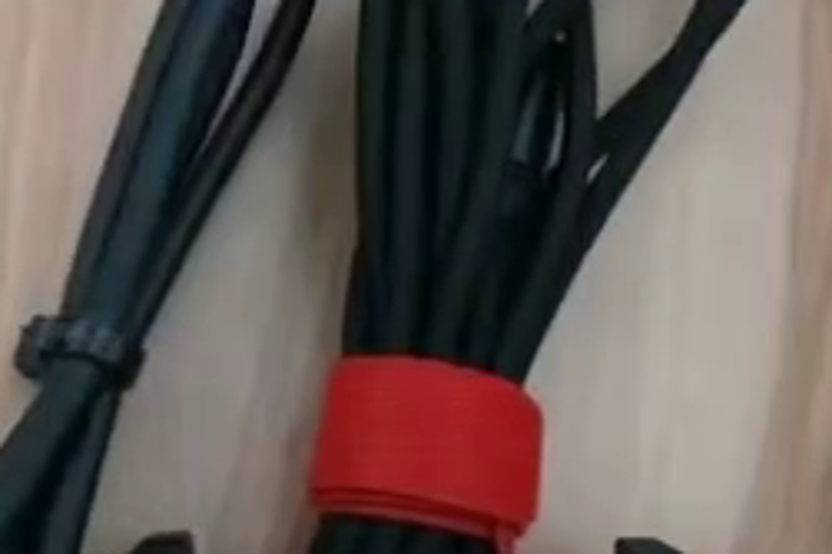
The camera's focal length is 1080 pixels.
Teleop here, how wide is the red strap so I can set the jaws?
14 millimeters
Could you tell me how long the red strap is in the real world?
21 millimeters
